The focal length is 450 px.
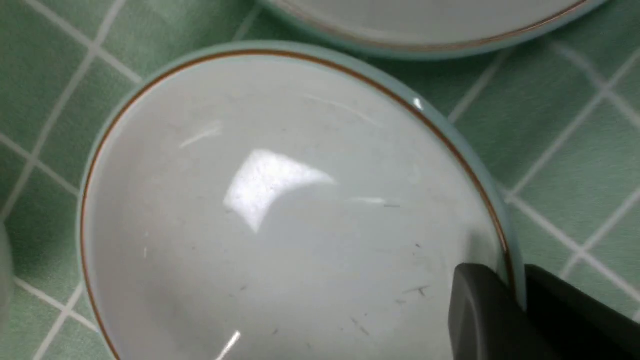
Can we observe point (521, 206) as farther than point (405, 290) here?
Yes

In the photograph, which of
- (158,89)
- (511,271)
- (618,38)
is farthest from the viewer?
(618,38)

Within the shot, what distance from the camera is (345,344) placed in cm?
14.3

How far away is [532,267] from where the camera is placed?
0.369 feet

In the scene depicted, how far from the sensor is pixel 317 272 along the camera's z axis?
146mm

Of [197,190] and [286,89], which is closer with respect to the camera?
[286,89]

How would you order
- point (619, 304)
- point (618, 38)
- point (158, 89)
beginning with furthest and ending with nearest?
1. point (619, 304)
2. point (618, 38)
3. point (158, 89)

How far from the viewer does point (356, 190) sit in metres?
0.14

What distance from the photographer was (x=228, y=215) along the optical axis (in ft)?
0.48

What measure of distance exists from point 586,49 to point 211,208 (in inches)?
5.35

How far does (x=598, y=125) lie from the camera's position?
16.0cm

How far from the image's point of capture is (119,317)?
152 mm

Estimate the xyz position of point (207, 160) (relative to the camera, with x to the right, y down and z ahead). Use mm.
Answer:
(-36, -8, 141)

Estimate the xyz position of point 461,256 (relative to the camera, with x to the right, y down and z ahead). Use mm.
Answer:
(39, 20, 124)

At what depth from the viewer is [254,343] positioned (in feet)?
0.49

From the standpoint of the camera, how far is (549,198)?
168 millimetres

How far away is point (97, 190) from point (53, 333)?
82 millimetres

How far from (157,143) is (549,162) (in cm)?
13.6

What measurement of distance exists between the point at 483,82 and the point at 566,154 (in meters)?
0.04

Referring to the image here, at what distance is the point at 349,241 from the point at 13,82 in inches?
5.12

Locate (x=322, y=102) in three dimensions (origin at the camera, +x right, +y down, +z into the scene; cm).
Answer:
(0.0, -2.3, 12.3)
